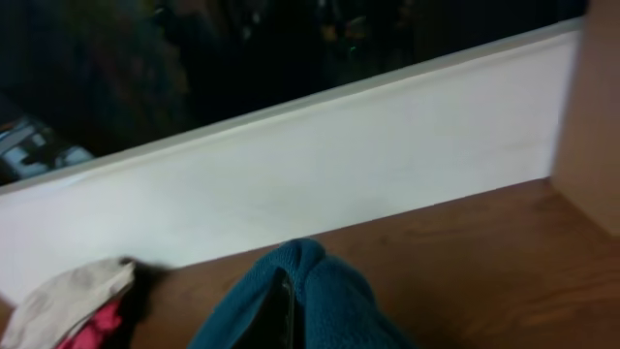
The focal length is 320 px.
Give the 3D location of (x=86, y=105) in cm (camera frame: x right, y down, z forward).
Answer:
(-53.8, -16.5, 76.1)

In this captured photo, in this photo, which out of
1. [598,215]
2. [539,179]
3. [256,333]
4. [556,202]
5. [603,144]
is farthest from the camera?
[539,179]

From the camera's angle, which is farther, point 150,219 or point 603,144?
point 150,219

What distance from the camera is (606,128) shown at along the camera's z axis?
60.5cm

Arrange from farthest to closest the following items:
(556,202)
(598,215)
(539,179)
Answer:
(539,179), (556,202), (598,215)

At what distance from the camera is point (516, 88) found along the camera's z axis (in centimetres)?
67.8

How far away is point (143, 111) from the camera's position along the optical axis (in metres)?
0.775

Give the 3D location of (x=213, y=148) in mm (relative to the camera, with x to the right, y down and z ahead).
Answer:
(-213, -55, 718)

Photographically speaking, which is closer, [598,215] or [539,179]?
[598,215]

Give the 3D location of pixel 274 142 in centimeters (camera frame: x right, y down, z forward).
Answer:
(-7.3, -7.0, 71.7)

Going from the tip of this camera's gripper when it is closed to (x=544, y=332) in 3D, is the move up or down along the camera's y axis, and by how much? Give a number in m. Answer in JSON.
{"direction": "down", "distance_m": 0.246}

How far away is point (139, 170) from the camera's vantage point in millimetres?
738

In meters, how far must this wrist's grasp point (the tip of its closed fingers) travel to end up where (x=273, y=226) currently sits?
0.776

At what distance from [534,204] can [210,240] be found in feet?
2.766

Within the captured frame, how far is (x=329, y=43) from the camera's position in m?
0.715

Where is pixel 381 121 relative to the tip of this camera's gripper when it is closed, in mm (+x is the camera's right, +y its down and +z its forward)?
(166, -149, 609)

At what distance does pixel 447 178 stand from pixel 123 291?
0.837 metres

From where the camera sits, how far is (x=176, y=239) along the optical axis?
0.864 meters

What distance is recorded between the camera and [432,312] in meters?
0.630

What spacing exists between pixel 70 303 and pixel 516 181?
44.57 inches

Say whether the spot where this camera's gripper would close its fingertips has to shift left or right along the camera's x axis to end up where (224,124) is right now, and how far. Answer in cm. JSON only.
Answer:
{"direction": "left", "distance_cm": 19.1}

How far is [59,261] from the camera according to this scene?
88.5 centimetres

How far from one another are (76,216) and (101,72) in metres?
0.374

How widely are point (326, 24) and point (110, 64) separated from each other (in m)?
0.504

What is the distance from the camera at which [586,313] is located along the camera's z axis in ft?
1.823

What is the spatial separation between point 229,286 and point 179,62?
56.9cm

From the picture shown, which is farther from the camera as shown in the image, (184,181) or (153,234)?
(153,234)
